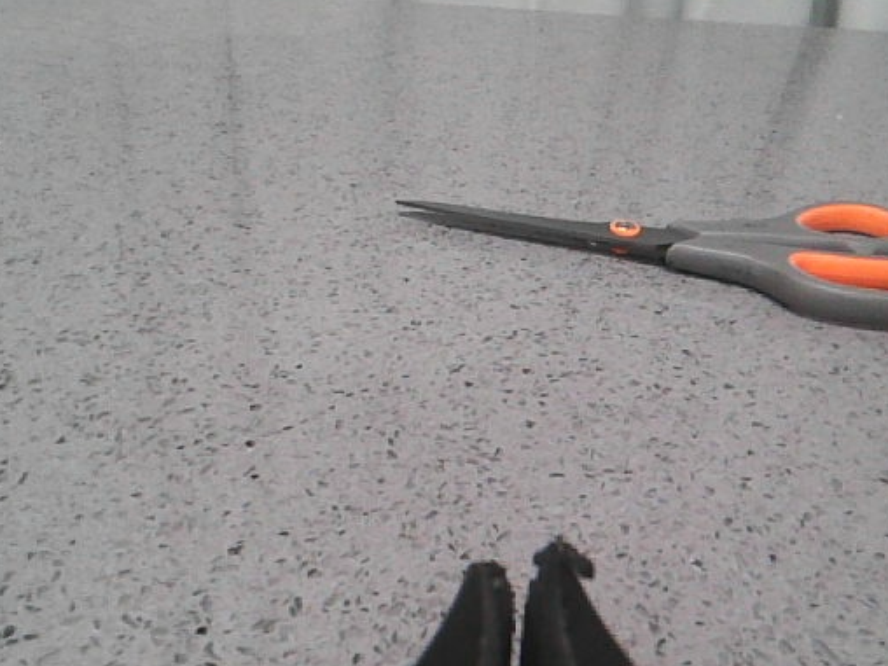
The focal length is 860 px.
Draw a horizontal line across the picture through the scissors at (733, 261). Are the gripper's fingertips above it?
No
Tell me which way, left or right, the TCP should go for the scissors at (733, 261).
Right
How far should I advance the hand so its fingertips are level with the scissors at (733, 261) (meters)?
0.181 meters
